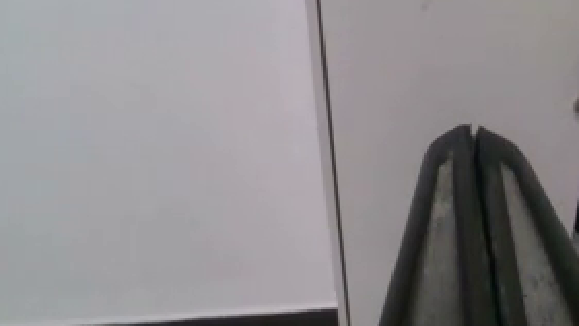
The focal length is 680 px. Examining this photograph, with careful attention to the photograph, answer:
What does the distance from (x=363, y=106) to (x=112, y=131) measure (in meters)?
0.48

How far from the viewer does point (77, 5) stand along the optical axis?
2.774ft

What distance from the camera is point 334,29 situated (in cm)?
52.5

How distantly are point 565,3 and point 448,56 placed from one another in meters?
0.10

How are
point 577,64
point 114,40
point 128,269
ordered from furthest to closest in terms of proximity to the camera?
point 128,269
point 114,40
point 577,64

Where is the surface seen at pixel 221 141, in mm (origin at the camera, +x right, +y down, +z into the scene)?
(-88, -29, 950)

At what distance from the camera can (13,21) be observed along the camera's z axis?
0.86 metres

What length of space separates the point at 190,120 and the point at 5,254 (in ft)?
1.25

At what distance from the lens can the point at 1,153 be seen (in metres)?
0.98

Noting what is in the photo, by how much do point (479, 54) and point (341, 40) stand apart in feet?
0.38

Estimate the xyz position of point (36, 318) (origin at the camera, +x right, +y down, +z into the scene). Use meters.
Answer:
(-0.400, 0.253, 1.172)

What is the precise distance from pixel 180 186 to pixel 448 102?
0.53m

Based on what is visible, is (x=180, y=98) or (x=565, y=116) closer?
(x=565, y=116)

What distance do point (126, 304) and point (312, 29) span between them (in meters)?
0.76

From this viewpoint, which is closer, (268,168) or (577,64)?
(577,64)

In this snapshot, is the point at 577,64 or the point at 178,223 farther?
the point at 178,223

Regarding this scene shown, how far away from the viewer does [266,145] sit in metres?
0.95

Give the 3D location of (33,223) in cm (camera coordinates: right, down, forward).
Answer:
(-36.0, 8.9, 105.0)

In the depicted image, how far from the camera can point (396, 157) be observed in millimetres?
597

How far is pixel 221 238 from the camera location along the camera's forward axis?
105.5 cm

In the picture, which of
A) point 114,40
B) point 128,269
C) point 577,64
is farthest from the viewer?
point 128,269

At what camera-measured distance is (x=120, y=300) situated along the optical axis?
1.14 meters

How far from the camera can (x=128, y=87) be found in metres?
0.91
